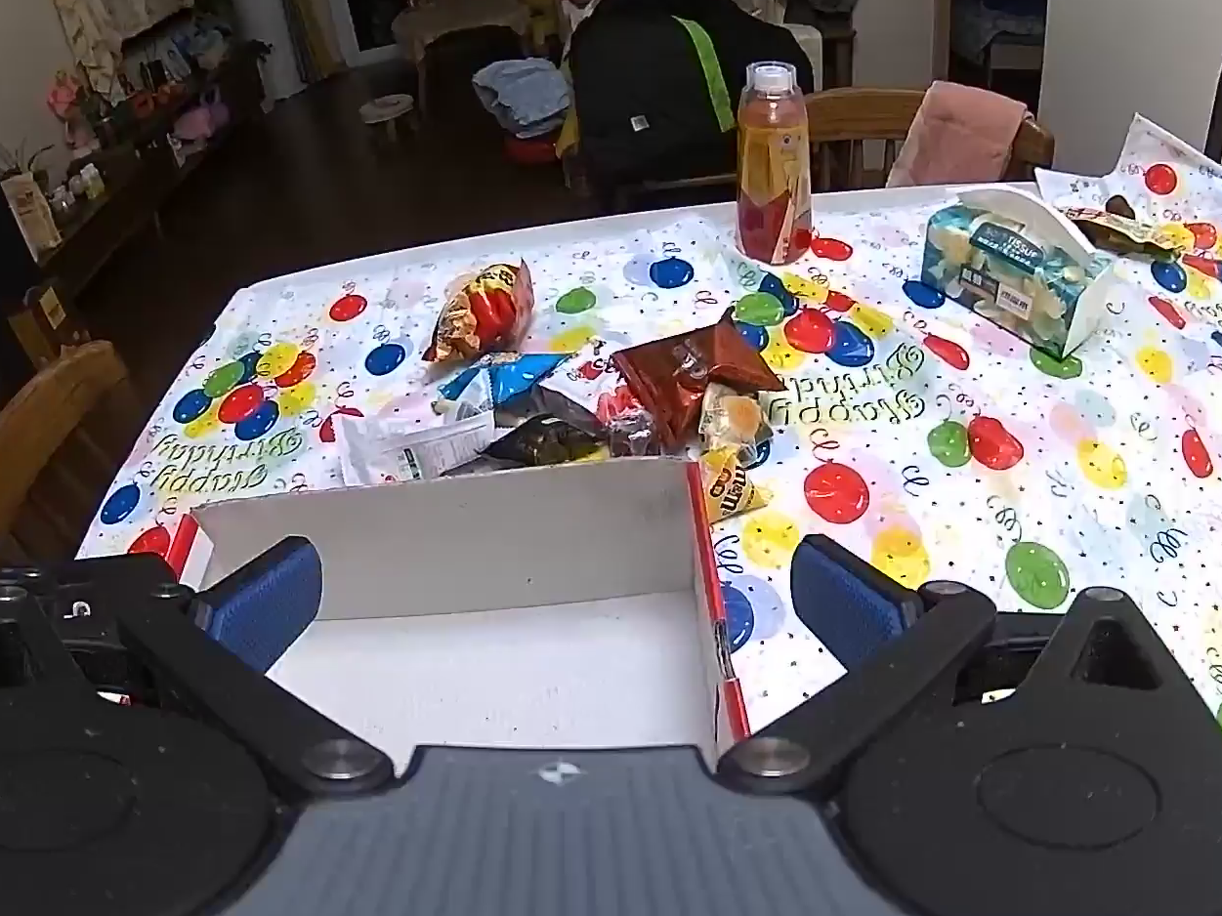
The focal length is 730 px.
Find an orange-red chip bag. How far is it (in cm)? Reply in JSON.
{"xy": [483, 309], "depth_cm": 58.7}
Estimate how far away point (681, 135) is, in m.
2.011
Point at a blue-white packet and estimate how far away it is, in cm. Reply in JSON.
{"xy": [506, 377], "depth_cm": 53.4}
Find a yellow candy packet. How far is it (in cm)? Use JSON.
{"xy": [731, 485], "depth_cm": 43.9}
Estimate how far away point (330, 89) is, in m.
4.380
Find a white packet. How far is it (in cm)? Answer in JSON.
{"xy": [419, 446], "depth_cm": 50.3}
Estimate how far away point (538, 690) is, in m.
0.374
